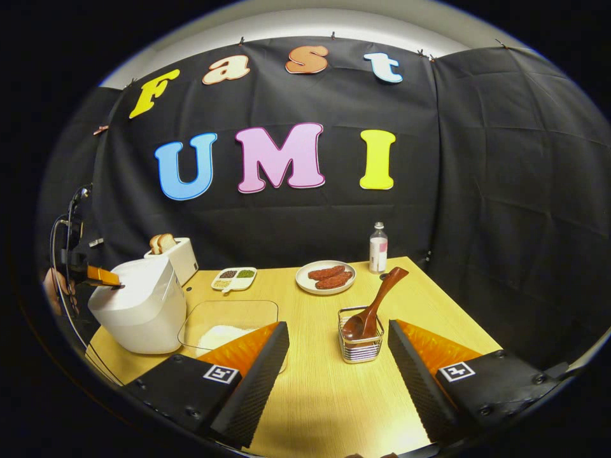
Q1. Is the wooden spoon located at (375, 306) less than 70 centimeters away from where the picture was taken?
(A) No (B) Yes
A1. (B)

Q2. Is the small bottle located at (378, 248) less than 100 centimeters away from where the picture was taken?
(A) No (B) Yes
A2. (B)

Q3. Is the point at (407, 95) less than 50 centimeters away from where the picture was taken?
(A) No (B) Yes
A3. (A)

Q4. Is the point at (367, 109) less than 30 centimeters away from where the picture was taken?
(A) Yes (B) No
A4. (B)

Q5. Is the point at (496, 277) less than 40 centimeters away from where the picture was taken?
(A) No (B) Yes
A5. (A)

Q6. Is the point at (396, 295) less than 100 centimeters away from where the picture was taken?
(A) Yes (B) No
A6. (A)

